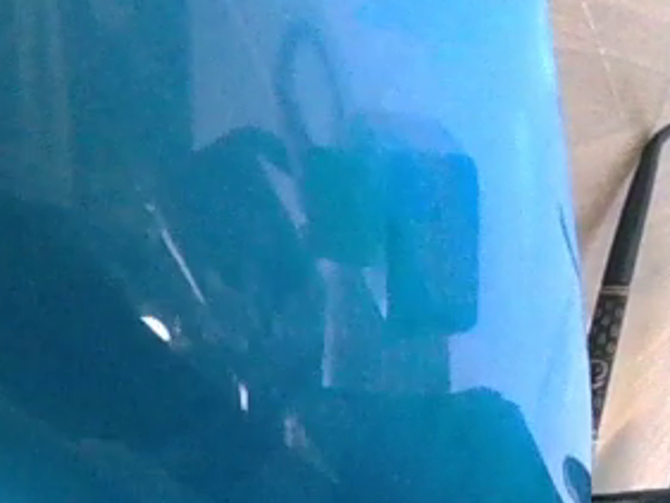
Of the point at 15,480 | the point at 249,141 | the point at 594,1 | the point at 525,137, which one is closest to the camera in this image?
the point at 15,480

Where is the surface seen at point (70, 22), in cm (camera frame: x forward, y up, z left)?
(8.7, 2.1, 2.4)

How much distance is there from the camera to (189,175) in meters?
0.099

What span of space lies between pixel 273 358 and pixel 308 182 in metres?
0.022

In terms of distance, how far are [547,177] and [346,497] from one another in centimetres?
10.3

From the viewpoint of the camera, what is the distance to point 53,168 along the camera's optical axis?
86mm

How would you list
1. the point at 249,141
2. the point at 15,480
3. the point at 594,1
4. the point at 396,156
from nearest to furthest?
the point at 15,480
the point at 249,141
the point at 396,156
the point at 594,1

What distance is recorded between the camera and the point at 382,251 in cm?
12.7

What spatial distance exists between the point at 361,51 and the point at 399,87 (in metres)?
0.011

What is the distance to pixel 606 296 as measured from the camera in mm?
233

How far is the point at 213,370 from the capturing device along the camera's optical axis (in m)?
0.099

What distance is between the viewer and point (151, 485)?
9.4cm

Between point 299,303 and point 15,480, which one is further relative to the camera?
point 299,303

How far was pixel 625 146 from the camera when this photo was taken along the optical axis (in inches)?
10.08

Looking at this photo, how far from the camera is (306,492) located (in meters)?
0.110

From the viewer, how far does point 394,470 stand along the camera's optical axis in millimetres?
123

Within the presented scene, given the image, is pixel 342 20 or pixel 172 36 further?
pixel 342 20

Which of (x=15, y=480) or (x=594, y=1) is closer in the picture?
(x=15, y=480)

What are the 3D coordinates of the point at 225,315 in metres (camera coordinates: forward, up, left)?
(0.101, -0.007, 0.012)

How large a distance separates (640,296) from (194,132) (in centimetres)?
22.7

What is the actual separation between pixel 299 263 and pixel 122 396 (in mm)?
29

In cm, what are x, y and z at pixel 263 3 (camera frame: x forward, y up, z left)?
(10.9, 2.8, 0.8)

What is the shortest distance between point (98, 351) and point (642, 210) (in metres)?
0.195
